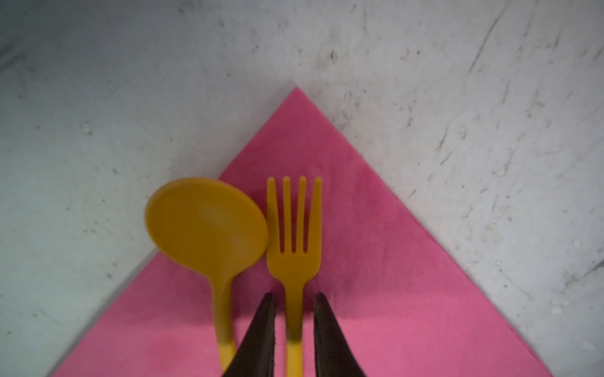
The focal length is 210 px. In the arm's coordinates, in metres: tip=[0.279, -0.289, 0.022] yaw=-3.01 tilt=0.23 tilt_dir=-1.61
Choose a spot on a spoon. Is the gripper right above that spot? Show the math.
Spoon: at (206, 221)
Where the gripper would land: (294, 308)
Offset right in the picture ≈ -0.029 m
Offset up in the picture ≈ 0.044 m
Picture right, in the arm's axes = (cos(yaw), sin(yaw)) = (cos(-3.01), sin(-3.01)) = (-0.991, -0.131)
Picture up, in the arm's axes = (-sin(yaw), cos(yaw)) = (0.131, -0.991)
Move = offset right × picture right + offset up × picture up = -0.029 × (-0.991, -0.131) + 0.044 × (0.131, -0.991) = (0.035, -0.040) m
Goal = tip + move = (0.279, -0.289) + (0.035, -0.040) = (0.314, -0.329) m
Distance to move = √(0.035² + (-0.040)²) = 0.053 m
Lined up (within 0.02 m)? 0.053 ≥ 0.02, so no
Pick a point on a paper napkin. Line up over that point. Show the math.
Paper napkin: at (375, 276)
Where the gripper would land: (294, 308)
Offset right in the picture ≈ 0.036 m
Offset up in the picture ≈ 0.012 m
Picture right, in the arm's axes = (cos(yaw), sin(yaw)) = (cos(-3.01), sin(-3.01)) = (-0.991, -0.131)
Picture up, in the arm's axes = (-sin(yaw), cos(yaw)) = (0.131, -0.991)
Move = offset right × picture right + offset up × picture up = 0.036 × (-0.991, -0.131) + 0.012 × (0.131, -0.991) = (-0.034, -0.017) m
Goal = tip + move = (0.279, -0.289) + (-0.034, -0.017) = (0.245, -0.306) m
Distance to move = √((-0.034)² + (-0.017)²) = 0.038 m
Already lined up (within 0.02 m)? 0.038 ≥ 0.02, so no
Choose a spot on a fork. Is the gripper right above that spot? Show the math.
Fork: at (292, 264)
Where the gripper would land: (294, 308)
Offset right in the picture ≈ 0.000 m
Offset up in the picture ≈ 0.021 m
Picture right, in the arm's axes = (cos(yaw), sin(yaw)) = (cos(-3.01), sin(-3.01)) = (-0.991, -0.131)
Picture up, in the arm's axes = (-sin(yaw), cos(yaw)) = (0.131, -0.991)
Move = offset right × picture right + offset up × picture up = 0.000 × (-0.991, -0.131) + 0.021 × (0.131, -0.991) = (0.003, -0.021) m
Goal = tip + move = (0.279, -0.289) + (0.003, -0.021) = (0.282, -0.310) m
Distance to move = √(0.003² + (-0.021)²) = 0.021 m
Lined up (within 0.02 m)? 0.021 ≥ 0.02, so no
